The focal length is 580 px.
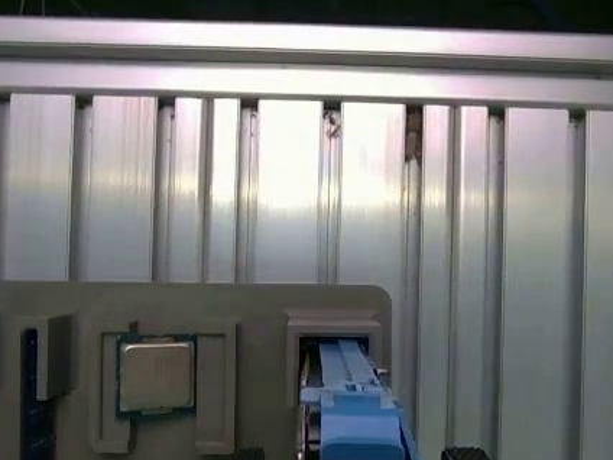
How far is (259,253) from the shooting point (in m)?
0.277

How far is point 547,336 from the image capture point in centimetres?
27.5

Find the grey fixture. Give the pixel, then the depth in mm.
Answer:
[252, 316], 265 mm

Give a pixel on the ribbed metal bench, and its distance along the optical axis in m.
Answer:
(583,331), 0.274 m

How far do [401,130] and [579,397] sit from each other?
156mm

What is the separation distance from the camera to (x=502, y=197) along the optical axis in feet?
0.916

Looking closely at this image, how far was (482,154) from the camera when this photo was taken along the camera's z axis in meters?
0.279

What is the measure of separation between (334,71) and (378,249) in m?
0.090

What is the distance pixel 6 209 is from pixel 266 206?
0.126 meters

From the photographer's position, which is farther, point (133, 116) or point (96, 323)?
point (133, 116)

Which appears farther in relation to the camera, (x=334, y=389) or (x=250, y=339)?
(x=250, y=339)

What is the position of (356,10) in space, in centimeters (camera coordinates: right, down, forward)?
(9.8, -42.6, 112.8)

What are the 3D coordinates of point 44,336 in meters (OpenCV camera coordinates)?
(-0.111, 0.045, 0.244)

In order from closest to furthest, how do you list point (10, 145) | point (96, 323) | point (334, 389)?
point (334, 389) < point (96, 323) < point (10, 145)

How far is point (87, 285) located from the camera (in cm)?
26.7

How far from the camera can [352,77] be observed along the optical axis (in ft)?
0.928

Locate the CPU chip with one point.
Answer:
(156, 378)

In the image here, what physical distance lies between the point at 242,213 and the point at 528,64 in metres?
0.158

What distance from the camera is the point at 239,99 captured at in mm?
282

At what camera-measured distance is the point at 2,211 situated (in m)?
0.280
